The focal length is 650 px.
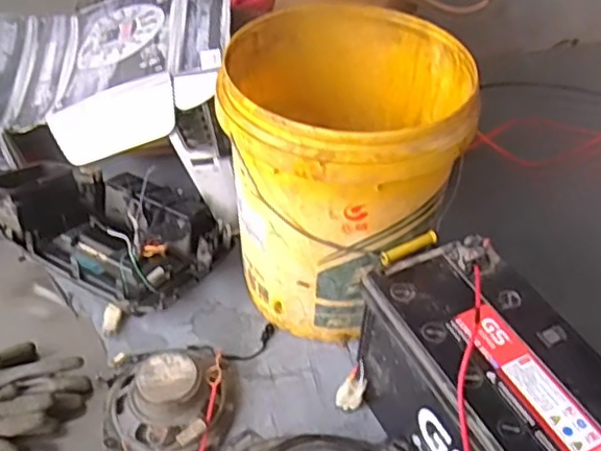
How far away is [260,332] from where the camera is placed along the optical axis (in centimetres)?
90.4

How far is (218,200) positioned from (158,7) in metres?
0.321

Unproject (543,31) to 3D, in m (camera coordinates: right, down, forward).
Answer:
(0.804, -0.642, 2.116)

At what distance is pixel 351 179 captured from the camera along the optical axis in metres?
0.659

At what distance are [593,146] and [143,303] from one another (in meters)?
1.554

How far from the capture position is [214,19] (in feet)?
3.225

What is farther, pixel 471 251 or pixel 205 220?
pixel 205 220

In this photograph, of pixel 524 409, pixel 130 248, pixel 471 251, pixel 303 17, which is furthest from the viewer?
pixel 130 248

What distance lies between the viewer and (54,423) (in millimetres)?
794

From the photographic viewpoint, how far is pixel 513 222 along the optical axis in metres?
2.001

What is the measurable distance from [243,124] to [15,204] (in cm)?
39.9

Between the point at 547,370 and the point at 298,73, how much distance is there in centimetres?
49.5

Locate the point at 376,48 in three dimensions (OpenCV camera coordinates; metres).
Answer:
(0.098, -0.229, 0.832)

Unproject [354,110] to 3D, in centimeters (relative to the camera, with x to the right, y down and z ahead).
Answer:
(7.5, -16.2, 90.5)

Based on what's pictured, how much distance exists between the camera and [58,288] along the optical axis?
95.4 centimetres

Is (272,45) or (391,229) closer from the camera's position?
(391,229)

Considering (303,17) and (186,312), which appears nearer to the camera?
(303,17)

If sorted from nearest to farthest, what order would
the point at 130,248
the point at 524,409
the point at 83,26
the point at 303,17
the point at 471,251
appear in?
the point at 524,409 → the point at 471,251 → the point at 303,17 → the point at 130,248 → the point at 83,26

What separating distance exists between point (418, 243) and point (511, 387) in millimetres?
216

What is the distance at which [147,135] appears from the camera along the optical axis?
37.46 inches

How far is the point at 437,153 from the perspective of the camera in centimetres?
67.5

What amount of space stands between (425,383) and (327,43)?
447 mm

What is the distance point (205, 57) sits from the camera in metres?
0.933
